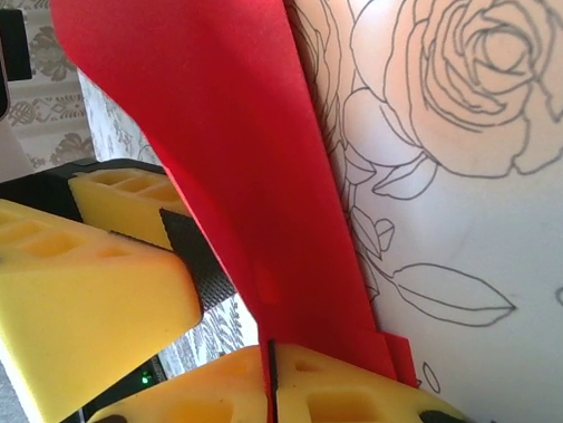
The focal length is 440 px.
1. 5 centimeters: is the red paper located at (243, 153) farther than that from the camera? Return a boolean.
true
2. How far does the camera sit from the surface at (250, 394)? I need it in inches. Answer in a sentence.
The surface at (250, 394) lies at roughly 2.7 inches from the camera.
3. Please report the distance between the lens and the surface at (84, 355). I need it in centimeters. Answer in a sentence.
The camera is separated from the surface at (84, 355) by 8.1 centimeters.
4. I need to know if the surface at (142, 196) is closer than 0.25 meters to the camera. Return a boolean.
true
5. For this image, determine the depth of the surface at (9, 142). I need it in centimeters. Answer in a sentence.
The distance from the camera to the surface at (9, 142) is 13.3 centimeters.
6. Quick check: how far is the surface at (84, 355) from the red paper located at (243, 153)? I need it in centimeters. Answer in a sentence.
Between the surface at (84, 355) and the red paper located at (243, 153), the distance is 5.0 centimeters.
